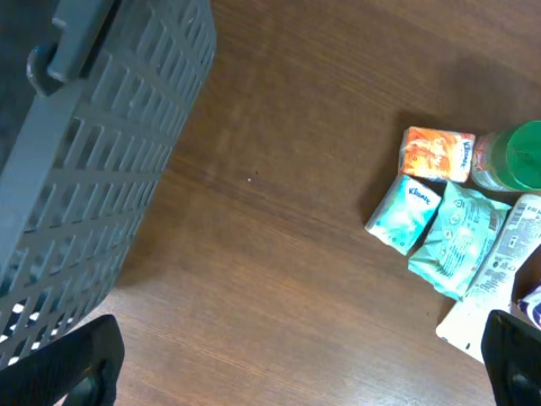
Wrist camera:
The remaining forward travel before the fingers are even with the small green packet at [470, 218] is 27 centimeters.
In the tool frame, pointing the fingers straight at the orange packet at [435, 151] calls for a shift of 14 centimeters to the right and 5 centimeters down.
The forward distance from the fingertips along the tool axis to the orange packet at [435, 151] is 31 centimeters.
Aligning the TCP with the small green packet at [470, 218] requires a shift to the right.
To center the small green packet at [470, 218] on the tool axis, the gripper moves 17 centimeters to the right and 11 centimeters down.
